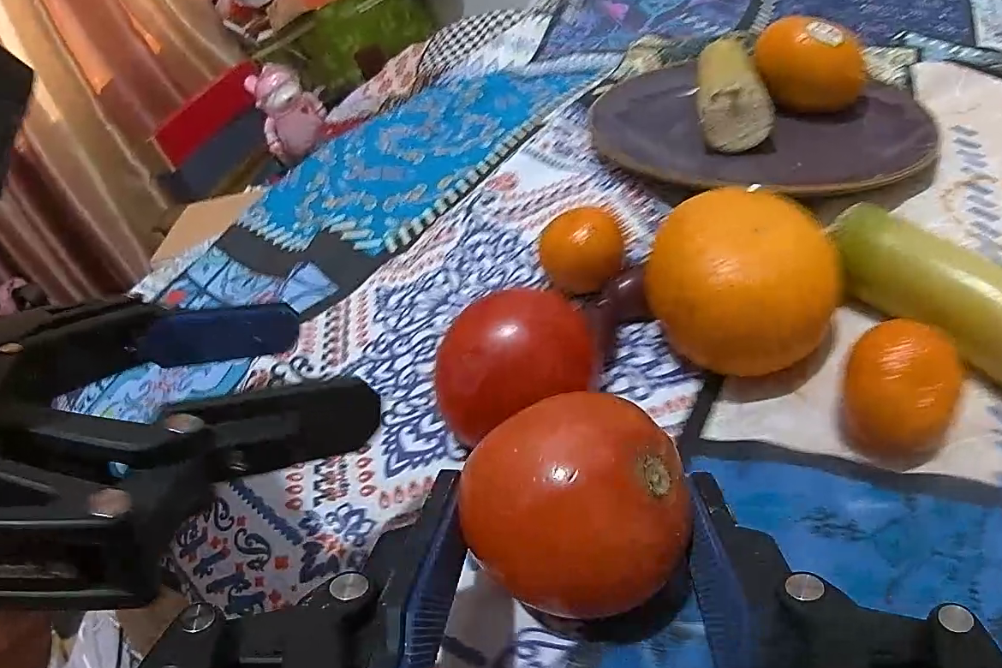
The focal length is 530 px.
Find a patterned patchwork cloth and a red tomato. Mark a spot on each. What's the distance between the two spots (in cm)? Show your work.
Patterned patchwork cloth: at (441, 221), depth: about 25.5 cm
Red tomato: at (575, 507), depth: about 8.8 cm
Offset across the image: about 11.5 cm
Depth offset = 25.5 - 8.8 = 16.7 cm
Total distance = sqrt(offset across the image^2 + depth offset^2) = sqrt(11.5^2 + 16.7^2) = 20.3 cm
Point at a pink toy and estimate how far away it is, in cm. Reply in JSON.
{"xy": [294, 124], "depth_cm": 84.7}
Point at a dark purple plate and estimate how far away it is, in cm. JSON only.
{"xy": [646, 128], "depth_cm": 26.8}
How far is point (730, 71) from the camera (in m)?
0.241
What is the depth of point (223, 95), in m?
0.788
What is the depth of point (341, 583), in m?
0.074
